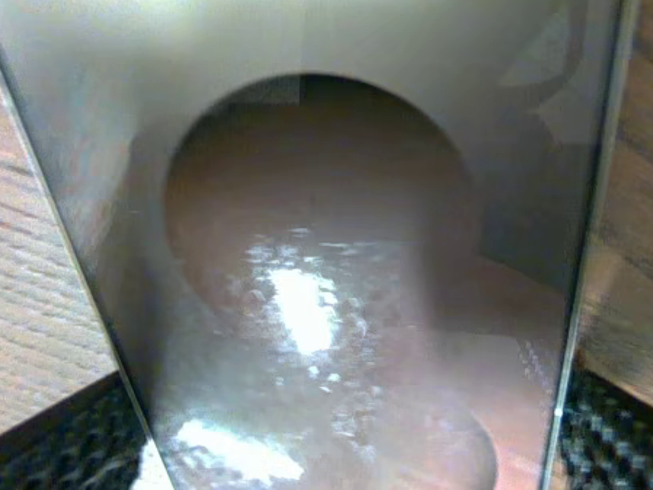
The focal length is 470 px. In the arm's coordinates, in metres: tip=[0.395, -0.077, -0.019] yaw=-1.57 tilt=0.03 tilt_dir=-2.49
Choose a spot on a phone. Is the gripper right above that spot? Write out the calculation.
Phone: pixel (319, 133)
Going straight down, the gripper lands at: (352, 395)
Error right in the image ≈ -0.005 m
Error up in the image ≈ 0.054 m
Image right, in the arm's axes = (cos(yaw), sin(yaw)) = (cos(-1.57), sin(-1.57)) = (0.001, -1.000)
Image up, in the arm's axes = (-sin(yaw), cos(yaw)) = (1.000, 0.001)
Move = error right × image right + error up × image up = -0.005 × (0.001, -1.000) + 0.054 × (1.000, 0.001) = (0.054, 0.005) m
Goal = tip + move = (0.395, -0.077) + (0.054, 0.005) = (0.449, -0.072) m
Length of the move = √(0.054² + 0.005²) = 0.054 m
Lined up (within 0.02 m)? 0.054 ≥ 0.02, so no
